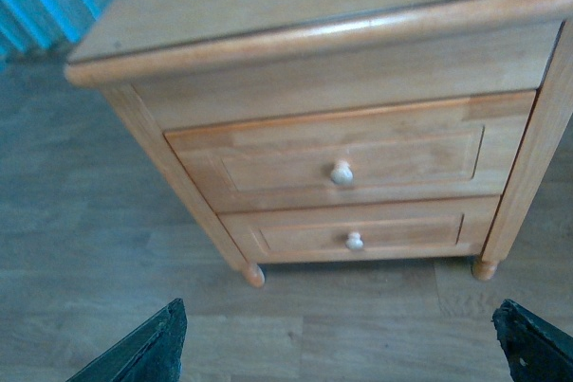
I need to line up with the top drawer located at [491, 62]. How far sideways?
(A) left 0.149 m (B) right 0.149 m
B
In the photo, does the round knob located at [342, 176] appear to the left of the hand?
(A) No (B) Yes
A
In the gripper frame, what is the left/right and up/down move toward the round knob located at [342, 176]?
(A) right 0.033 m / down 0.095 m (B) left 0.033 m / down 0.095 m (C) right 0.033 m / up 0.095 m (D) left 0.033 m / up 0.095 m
A
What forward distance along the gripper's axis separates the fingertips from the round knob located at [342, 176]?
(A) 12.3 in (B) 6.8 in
A
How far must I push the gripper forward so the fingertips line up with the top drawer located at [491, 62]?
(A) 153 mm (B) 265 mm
B
